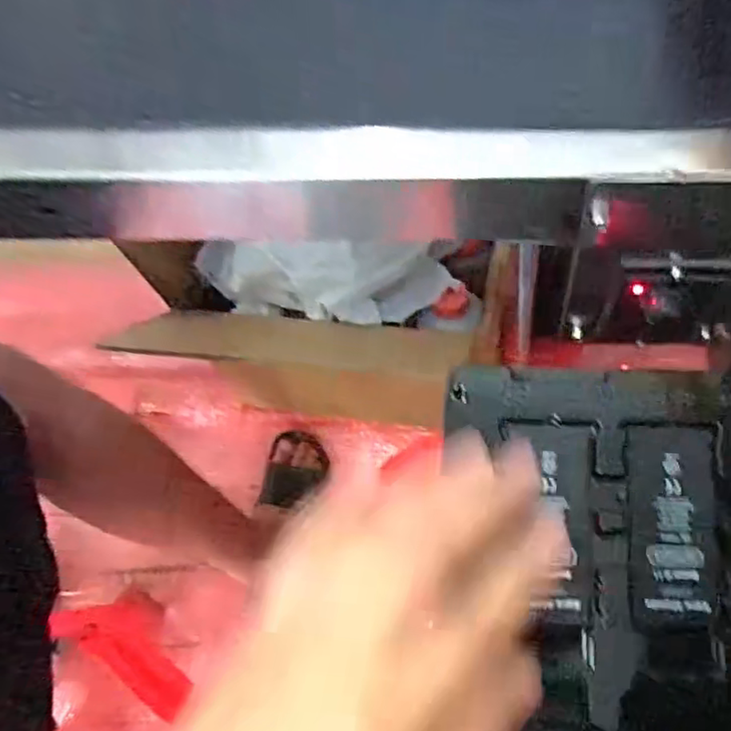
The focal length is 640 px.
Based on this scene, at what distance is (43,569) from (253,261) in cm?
38.3

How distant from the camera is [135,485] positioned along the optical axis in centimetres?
75.8

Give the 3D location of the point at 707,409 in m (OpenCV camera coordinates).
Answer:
(0.178, 0.023, 0.302)

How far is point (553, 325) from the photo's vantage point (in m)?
0.398

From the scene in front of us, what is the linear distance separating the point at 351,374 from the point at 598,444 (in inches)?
20.29

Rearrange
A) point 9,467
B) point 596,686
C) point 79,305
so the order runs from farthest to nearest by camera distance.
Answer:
point 79,305, point 9,467, point 596,686

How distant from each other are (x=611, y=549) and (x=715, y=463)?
7.1 centimetres

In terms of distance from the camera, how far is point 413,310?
77.1cm

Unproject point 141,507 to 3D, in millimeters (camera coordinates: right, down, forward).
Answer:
(-242, 167, 772)

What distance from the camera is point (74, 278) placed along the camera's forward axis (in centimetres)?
127.7

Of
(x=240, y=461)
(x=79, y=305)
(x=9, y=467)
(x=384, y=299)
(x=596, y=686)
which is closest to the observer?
(x=596, y=686)

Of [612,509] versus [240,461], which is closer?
[612,509]

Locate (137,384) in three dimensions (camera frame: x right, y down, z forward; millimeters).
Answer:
(-330, 39, 1069)

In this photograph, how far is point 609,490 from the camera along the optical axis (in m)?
0.298

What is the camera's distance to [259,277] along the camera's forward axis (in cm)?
78.3

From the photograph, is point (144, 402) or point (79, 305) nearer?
point (144, 402)

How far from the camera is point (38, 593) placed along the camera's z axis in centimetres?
69.2

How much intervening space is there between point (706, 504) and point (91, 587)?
2.113 feet

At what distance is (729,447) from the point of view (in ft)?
0.964

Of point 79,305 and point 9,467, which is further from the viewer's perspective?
point 79,305

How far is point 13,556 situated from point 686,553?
626mm

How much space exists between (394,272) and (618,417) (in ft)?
1.511

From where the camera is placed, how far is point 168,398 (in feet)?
3.446
